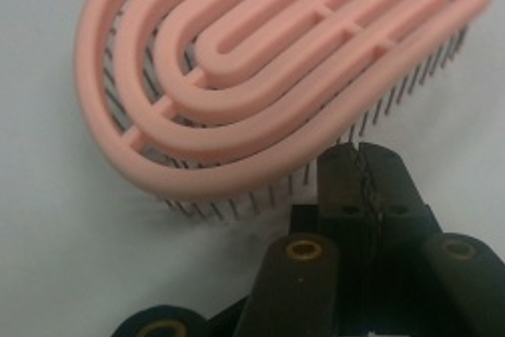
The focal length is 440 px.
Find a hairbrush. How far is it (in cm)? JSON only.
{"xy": [265, 31], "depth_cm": 10.6}
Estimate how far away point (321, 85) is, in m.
0.100
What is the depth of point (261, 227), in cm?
12.0
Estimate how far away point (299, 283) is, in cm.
6.3
